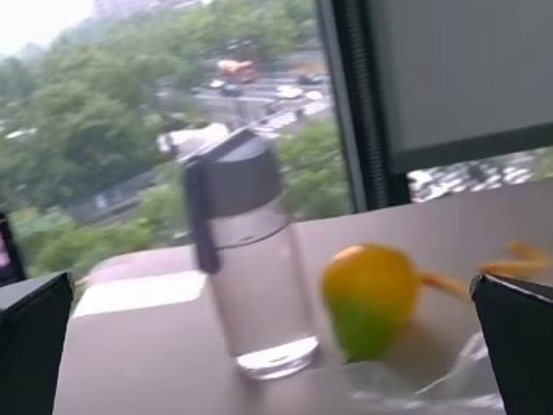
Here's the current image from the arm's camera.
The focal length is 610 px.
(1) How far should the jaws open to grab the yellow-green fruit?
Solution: 6.3 cm
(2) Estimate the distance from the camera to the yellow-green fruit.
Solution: 40.8 cm
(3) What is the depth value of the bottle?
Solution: 38.9 cm
